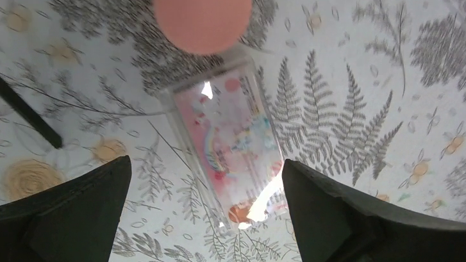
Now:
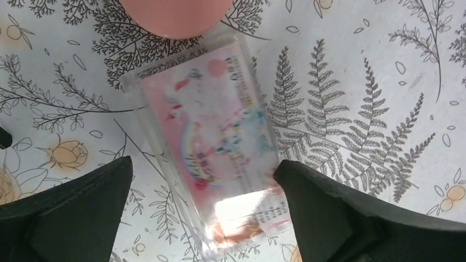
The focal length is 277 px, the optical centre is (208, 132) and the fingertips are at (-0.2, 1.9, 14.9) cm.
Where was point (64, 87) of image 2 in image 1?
[107, 95]
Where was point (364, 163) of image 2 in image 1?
[349, 148]
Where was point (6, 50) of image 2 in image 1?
[59, 66]
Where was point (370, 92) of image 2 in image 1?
[352, 91]
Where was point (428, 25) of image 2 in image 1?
[393, 38]
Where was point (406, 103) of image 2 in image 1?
[380, 99]
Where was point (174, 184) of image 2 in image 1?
[197, 173]
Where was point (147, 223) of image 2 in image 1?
[174, 207]
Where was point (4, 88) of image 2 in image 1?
[57, 98]
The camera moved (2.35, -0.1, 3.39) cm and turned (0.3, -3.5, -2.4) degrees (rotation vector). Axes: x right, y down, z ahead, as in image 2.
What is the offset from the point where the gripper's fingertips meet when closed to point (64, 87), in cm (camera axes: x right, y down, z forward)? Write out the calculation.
Same point in image 1: (107, 95)
Lens distortion: small
Corrected for the turn = (107, 95) rotated by (-0.3, 3.5, 2.4) degrees = (127, 93)
Shift in x = 127 - 64 = 63 px
Pixels from centre = 127 - 208 = -81 px
Depth = (focal length * move right - pixels from centre * move ahead) / shift = (277 * 2.35 - (-81) * 3.39) / 63 = (650.95 - (-274.59)) / 63 = 925.54 / 63 = 14.7 cm
Right of the camera: about -7.8 cm
Down from the camera: about -2.4 cm
From the fingertips = (right, down, depth) - fingertips = (-7.8, -2.4, 14.7) - (-0.2, 1.9, 14.9) = (-7.6, -4.3, -0.2) cm
If I closed now, would that point be between the fingertips? no
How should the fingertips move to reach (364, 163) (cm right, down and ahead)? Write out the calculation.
Same point in image 1: (349, 148)
Lens distortion: small
Corrected for the turn = (349, 148) rotated by (-0.3, 3.5, 2.4) degrees = (370, 156)
Shift in y = 156 - 163 = -7 px, too small to triangulate
Depth by eye: about 17.0 cm
Right of the camera = (x - centre x) * depth / focal length = (364 - 208) * 17.0 / 277 = 9.6 cm
Down from the camera = (y - centre y) * depth / focal length = (163 - 132) * 17.0 / 277 = 1.9 cm
From the fingertips = (right, down, depth) - fingertips = (9.6, 1.9, 17.0) - (-0.2, 1.9, 14.9) = (9.8, 0.0, 2.1) cm
If I closed now, would that point be between the fingertips? no
